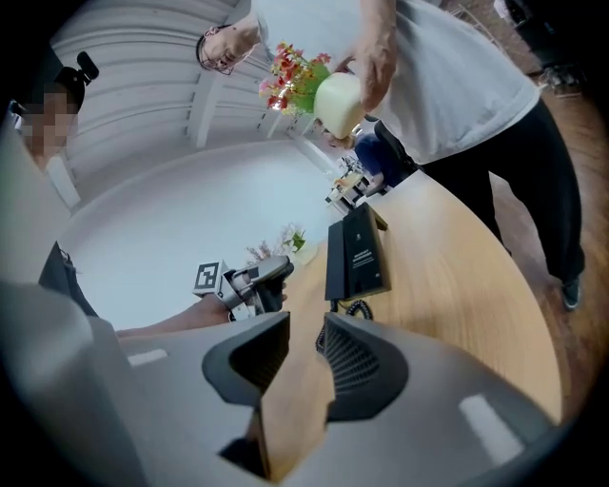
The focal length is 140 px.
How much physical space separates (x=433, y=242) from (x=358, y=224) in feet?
0.479

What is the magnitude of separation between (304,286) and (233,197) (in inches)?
69.02

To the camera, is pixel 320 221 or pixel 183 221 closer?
pixel 183 221

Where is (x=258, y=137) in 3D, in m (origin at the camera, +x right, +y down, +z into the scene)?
(-1.024, -2.234, 2.597)

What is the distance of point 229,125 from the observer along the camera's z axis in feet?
6.474

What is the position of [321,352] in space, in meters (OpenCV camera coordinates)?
(0.025, 0.187, 0.206)

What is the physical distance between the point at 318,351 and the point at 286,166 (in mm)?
3245

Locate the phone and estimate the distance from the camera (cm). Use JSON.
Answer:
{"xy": [358, 250], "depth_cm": 26.2}

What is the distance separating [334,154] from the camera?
4674 mm

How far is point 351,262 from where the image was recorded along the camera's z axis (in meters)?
0.266

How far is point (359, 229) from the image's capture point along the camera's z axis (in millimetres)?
283

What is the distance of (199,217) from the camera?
4.495 feet

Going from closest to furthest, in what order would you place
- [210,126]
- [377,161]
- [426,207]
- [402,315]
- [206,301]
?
[402,315]
[206,301]
[426,207]
[377,161]
[210,126]

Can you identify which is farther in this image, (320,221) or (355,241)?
(320,221)

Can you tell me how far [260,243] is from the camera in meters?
1.727

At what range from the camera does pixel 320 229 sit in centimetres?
257.2

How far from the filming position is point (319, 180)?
3514 mm

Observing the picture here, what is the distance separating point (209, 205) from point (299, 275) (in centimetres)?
151.5
